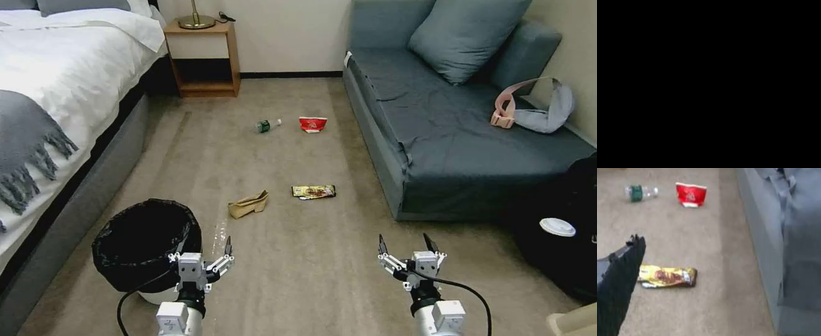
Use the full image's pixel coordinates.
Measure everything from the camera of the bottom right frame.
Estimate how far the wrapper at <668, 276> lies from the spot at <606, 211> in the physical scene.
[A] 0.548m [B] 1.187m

[A] 0.548m

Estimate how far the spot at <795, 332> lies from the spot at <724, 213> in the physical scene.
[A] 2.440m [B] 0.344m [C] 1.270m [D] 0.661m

[D] 0.661m

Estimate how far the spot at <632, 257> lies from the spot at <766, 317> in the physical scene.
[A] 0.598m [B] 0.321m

[A] 0.598m

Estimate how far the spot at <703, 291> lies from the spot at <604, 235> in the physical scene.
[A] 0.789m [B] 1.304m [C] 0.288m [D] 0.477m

[D] 0.477m

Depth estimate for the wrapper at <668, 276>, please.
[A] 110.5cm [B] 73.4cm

[B] 73.4cm

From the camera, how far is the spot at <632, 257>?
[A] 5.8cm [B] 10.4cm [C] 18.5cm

[B] 10.4cm

